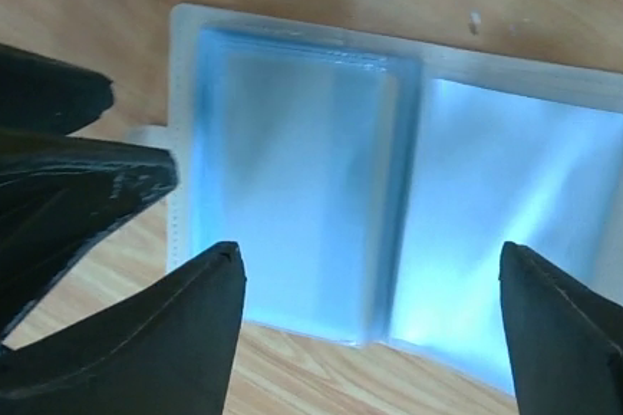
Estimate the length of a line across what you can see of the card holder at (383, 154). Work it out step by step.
Real span ≈ 10.1 cm
Edges: (391, 345), (439, 46)
Span in the image = √((439 - 391)² + (345 - 46)²) = 303 px
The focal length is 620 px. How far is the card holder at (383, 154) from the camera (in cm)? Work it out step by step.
Depth = focal length × real span / span in the image = 620 × 10.1 / 303 = 20.7 cm
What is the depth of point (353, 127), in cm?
18.7
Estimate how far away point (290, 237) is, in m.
0.204
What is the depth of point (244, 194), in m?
0.204
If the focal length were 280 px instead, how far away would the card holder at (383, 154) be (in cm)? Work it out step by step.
Depth = focal length × real span / span in the image = 280 × 10.1 / 303 = 9.3 cm
